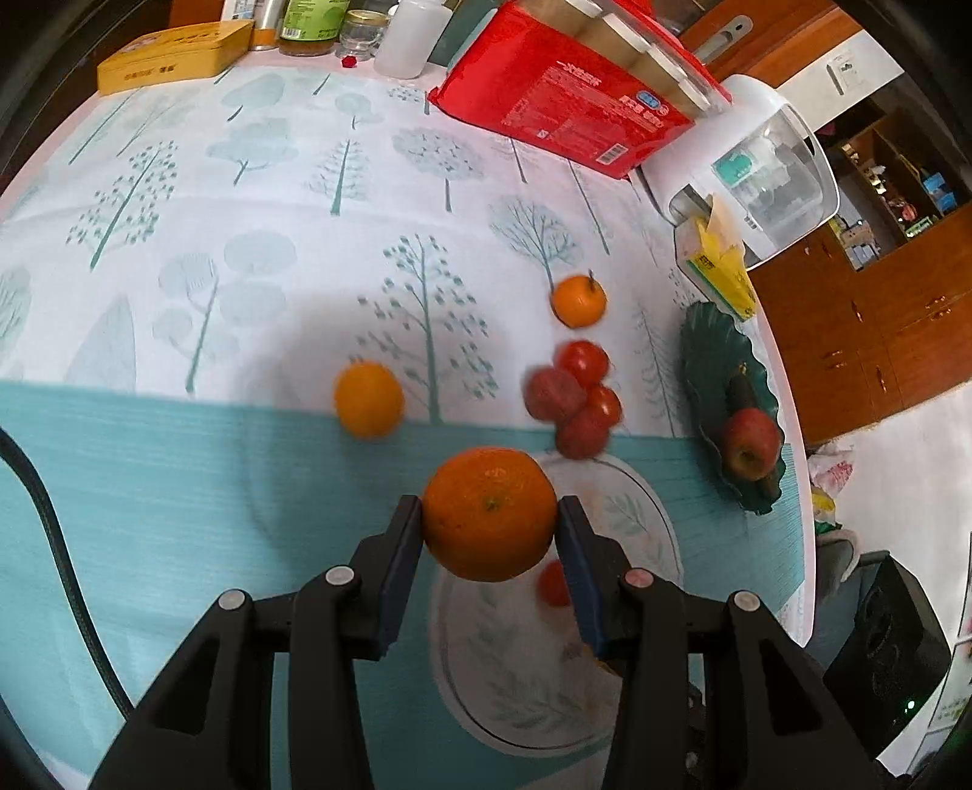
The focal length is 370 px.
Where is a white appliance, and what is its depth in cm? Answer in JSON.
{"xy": [754, 155], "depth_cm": 36.0}
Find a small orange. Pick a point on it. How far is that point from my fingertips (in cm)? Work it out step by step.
Where the fingertips would meet: at (483, 509), depth ≈ 13.1 cm
Small orange: at (491, 500), depth ≈ 10.4 cm
Forward = object depth - fingertip depth = 10.4 - 13.1 = -2.7 cm
Right of the fingertips ≈ 0.2 cm
Down from the fingertips ≈ -1.0 cm
Total distance = √(forward² + right² + down²) = √((-2.7)² + 0.2² + (-1.0)²) = 2.9 cm
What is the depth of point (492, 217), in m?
0.27
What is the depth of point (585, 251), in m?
0.31
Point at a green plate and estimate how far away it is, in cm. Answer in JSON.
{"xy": [714, 347], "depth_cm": 36.8}
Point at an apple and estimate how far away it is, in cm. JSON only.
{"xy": [751, 442], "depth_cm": 26.4}
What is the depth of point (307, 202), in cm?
19.3
